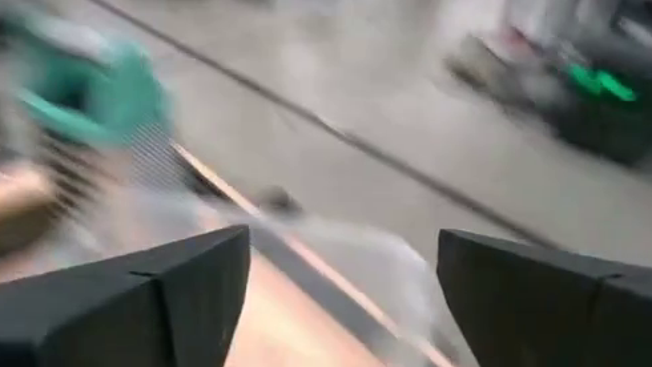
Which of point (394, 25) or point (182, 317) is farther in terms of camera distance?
point (394, 25)

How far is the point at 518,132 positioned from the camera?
2700 millimetres

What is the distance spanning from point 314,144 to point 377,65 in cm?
122.6

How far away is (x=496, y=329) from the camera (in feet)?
0.286

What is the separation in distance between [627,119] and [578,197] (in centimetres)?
52.0

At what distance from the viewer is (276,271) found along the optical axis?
48.2 centimetres

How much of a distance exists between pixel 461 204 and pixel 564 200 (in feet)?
1.700

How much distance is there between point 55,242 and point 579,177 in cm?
249.0

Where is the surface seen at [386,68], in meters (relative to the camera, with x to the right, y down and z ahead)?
(0.461, -0.887, 3.328)

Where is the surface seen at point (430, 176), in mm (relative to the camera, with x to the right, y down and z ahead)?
(537, -39, 2269)

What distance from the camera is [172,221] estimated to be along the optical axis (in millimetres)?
357

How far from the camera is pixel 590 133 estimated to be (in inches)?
96.23

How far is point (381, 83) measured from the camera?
313.4cm

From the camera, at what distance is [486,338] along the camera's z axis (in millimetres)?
91

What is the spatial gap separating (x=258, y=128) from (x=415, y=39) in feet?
6.753

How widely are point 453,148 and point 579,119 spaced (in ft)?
2.277

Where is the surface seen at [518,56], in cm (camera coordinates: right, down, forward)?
(144.9, -96.3, 331.2)

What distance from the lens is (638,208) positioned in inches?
85.35

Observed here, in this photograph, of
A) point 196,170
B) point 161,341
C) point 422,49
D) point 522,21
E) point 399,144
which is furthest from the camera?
point 422,49

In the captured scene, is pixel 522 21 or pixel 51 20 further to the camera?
pixel 522 21

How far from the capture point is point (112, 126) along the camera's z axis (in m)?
0.318

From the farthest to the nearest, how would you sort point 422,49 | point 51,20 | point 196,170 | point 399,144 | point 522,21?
point 422,49
point 522,21
point 399,144
point 196,170
point 51,20

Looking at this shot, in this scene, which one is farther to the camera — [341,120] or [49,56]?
[341,120]
